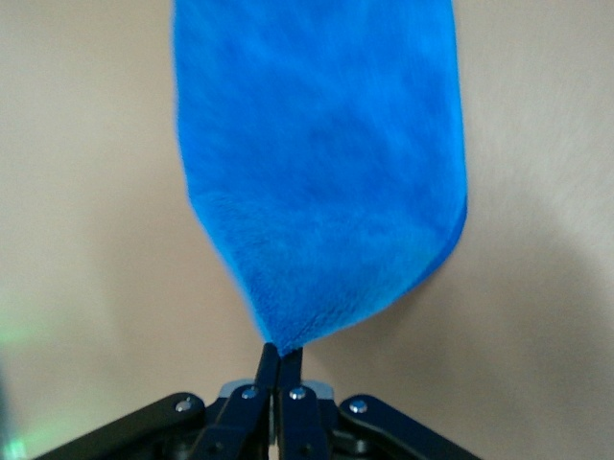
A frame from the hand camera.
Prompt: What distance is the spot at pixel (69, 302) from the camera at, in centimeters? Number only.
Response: 39.4

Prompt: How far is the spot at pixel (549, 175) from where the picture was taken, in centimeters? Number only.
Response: 18.7

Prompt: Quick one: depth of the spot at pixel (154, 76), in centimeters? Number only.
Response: 31.7

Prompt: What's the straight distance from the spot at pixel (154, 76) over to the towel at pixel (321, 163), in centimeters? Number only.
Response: 18.2

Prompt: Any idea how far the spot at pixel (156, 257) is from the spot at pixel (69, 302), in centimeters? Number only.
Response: 14.9

